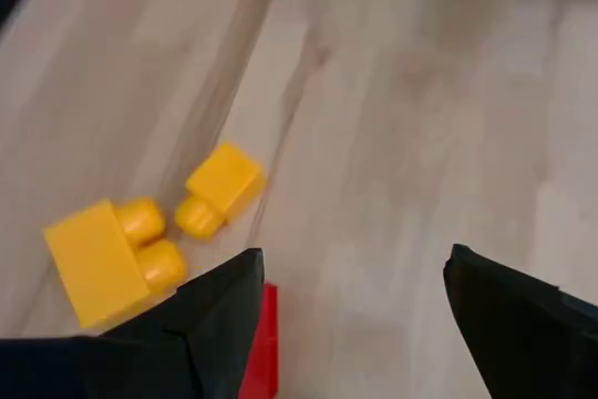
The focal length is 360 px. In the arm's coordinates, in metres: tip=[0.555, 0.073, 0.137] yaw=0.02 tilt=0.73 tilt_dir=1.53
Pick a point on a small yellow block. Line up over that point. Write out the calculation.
Small yellow block: pixel (226, 182)
Spot straight below the gripper: (325, 304)
Gap right in the image ≈ -0.063 m
Gap up in the image ≈ 0.067 m
Image right, in the arm's axes = (cos(yaw), sin(yaw)) = (cos(0.02), sin(0.02)) = (1.000, 0.020)
Image up, in the arm's axes = (-sin(yaw), cos(yaw)) = (-0.020, 1.000)
Move = gap right * image right + gap up * image up = -0.063 * (1.000, 0.020) + 0.067 * (-0.020, 1.000) = (-0.064, 0.066) m
New position = tip + move = (0.555, 0.073) + (-0.064, 0.066) = (0.491, 0.139) m
Distance to move = sqrt((-0.064)^2 + 0.066^2) = 0.092 m
Lined up already (within 0.02 m)? 0.092 >= 0.02, so no
